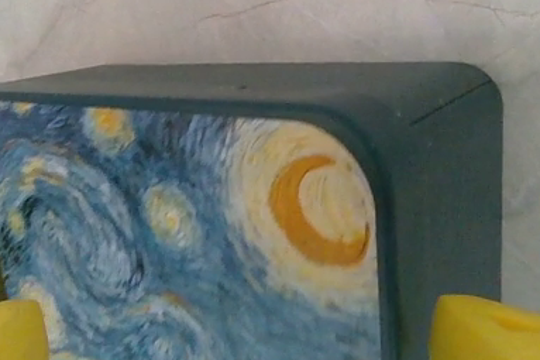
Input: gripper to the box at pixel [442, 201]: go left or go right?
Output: Right
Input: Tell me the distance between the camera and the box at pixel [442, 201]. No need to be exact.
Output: 4 inches
